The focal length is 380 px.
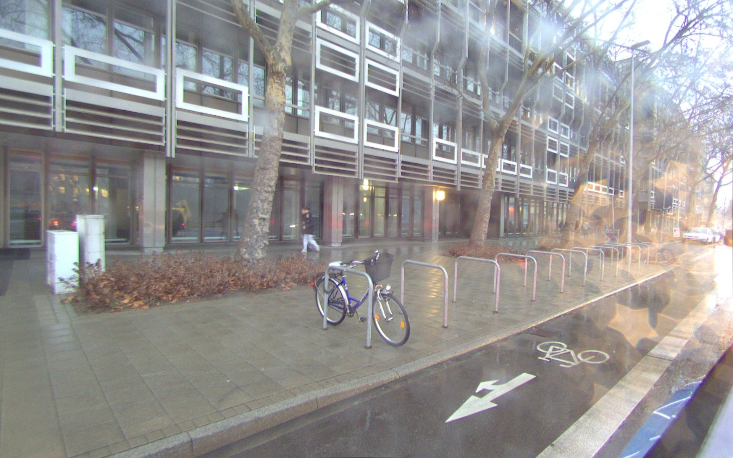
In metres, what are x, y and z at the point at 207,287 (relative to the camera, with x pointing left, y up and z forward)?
(2.78, -1.09, 6.84)

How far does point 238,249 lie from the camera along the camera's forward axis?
8.48 metres

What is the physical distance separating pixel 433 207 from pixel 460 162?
2878 millimetres

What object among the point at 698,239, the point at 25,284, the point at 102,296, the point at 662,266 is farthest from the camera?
the point at 698,239

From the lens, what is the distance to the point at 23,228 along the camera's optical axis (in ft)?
54.6

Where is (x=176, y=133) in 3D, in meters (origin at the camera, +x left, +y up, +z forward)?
(5.84, 2.80, 12.00)

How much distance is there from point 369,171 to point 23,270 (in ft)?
37.8

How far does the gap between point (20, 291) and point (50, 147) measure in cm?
797

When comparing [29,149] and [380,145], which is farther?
[380,145]

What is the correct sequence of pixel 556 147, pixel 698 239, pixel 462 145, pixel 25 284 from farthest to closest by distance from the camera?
pixel 698 239, pixel 556 147, pixel 462 145, pixel 25 284

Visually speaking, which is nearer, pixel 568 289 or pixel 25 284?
pixel 25 284

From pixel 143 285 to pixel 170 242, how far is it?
988cm

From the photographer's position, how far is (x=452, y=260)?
43.5ft

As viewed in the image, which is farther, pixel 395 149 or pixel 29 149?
pixel 395 149

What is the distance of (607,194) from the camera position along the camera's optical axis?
40763 millimetres

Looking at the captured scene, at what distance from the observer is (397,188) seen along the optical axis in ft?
80.0

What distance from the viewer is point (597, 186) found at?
125ft

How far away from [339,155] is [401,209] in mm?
8605

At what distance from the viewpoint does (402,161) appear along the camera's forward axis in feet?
63.4

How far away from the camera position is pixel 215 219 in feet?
88.1

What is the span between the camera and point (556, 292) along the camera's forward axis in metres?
8.36

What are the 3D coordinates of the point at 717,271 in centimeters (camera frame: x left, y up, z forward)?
(-1220, -154, 1299)

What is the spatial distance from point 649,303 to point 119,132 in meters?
13.7
